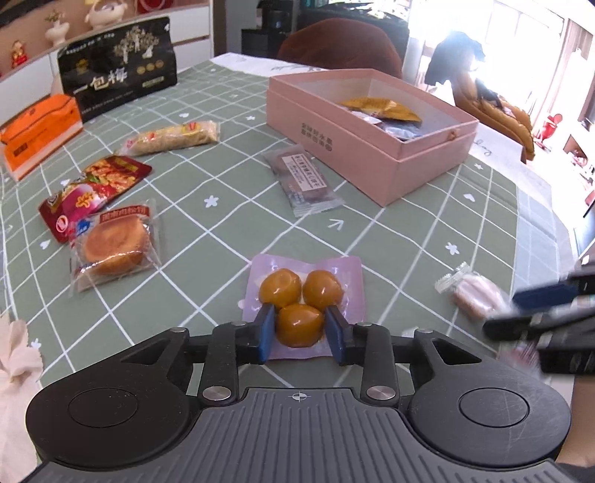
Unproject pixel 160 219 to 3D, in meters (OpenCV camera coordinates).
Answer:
(-0.118, -0.023, 0.217)

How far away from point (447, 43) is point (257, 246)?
2051mm

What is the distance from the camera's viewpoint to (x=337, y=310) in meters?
0.134

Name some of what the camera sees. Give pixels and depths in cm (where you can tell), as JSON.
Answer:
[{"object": "green grid tablecloth", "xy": [231, 222], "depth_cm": 21.9}, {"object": "bright window", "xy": [539, 55]}, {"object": "brown chair", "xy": [334, 40], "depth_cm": 86.5}]

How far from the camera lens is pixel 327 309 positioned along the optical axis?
0.138 metres

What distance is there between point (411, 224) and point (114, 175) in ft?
0.999

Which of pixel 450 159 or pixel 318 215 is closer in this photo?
pixel 318 215

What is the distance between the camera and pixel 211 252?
7.82 inches

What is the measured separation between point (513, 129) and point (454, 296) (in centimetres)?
181.7

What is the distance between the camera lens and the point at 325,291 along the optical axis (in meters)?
0.149

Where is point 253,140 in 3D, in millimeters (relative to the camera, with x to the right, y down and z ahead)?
(-52, -124, 307)

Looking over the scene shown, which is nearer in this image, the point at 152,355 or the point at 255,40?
the point at 152,355

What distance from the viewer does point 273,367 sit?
0.149m

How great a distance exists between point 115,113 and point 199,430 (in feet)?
1.740

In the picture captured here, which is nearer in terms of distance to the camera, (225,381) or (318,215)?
(225,381)

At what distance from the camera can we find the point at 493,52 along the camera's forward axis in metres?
2.231

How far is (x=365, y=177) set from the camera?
24.3 cm

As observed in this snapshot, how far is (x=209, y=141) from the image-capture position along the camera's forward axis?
0.963 feet
